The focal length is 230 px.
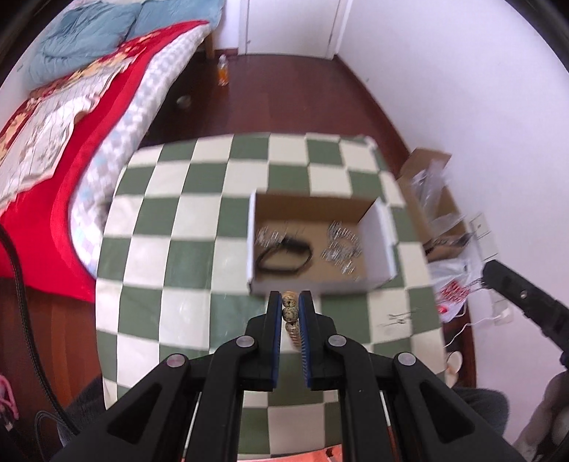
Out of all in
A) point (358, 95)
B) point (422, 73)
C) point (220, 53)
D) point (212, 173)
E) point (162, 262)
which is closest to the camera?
point (162, 262)

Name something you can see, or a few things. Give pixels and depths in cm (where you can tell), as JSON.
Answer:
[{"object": "bead bracelet", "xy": [289, 312]}, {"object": "chain", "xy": [401, 316]}, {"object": "open box", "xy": [379, 228], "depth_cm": 30.2}, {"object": "black band", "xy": [283, 261]}, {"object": "bed", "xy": [66, 110]}]

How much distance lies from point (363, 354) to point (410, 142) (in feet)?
4.341

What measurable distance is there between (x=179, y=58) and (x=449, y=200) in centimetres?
135.8

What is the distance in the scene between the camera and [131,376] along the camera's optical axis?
21.9cm

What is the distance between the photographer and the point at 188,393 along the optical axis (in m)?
0.059

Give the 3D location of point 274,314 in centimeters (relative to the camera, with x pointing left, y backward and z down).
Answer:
(0.5, -10.3, 4.0)

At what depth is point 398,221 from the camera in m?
0.389

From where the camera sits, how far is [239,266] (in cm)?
32.0

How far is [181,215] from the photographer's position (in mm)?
347

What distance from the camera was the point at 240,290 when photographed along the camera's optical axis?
0.997 ft

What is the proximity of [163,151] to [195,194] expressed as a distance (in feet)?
0.493

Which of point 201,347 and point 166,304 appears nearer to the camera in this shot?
point 201,347

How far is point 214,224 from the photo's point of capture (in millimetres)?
346

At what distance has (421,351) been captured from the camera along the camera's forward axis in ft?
0.924

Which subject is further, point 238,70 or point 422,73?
point 238,70

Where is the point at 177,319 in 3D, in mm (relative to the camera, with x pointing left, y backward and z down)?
(150, -273, 122)

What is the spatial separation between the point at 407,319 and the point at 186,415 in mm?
355
